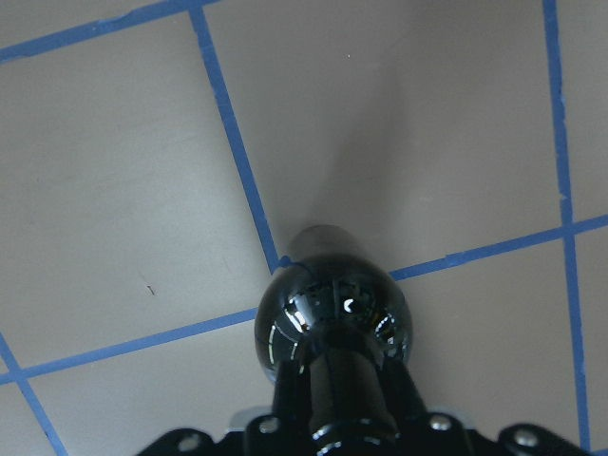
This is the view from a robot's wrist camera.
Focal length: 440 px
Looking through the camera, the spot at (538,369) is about 40cm away.
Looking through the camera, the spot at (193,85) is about 31cm away.
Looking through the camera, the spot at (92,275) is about 35cm away.
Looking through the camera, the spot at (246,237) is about 35cm away.
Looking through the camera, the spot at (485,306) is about 38cm away.
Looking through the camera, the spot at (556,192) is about 35cm away.
